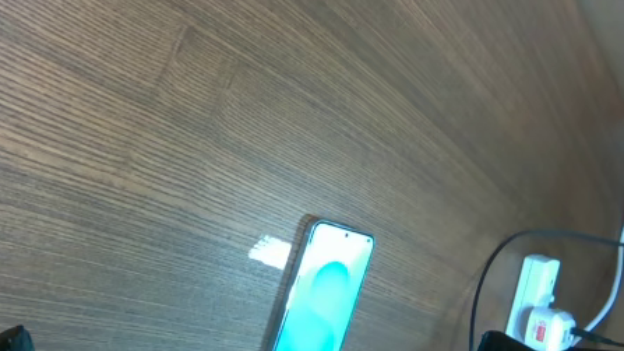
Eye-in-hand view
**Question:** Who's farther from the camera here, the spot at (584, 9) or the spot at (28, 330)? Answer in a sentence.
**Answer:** The spot at (584, 9) sits farther back.

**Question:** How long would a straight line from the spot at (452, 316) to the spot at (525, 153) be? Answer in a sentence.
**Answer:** They're about 8 inches apart.

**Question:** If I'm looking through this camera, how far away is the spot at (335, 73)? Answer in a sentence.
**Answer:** Its depth is about 12 inches.

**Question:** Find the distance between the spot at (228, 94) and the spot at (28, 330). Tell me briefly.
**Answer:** Straight line: 6 inches.

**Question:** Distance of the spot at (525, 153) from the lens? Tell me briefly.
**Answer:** Around 21 inches.

